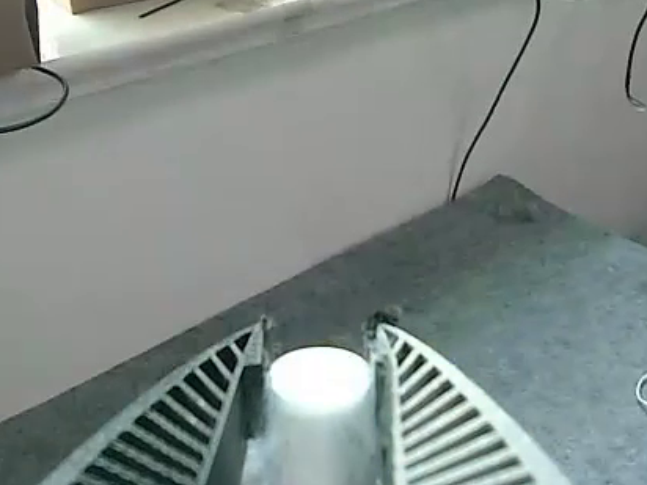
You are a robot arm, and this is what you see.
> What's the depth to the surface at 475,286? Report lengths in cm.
65.4 cm
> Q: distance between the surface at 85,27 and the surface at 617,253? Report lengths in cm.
51.9 cm
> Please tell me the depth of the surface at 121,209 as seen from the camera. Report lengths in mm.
508 mm
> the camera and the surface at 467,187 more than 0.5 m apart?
yes
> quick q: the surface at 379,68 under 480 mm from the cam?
no
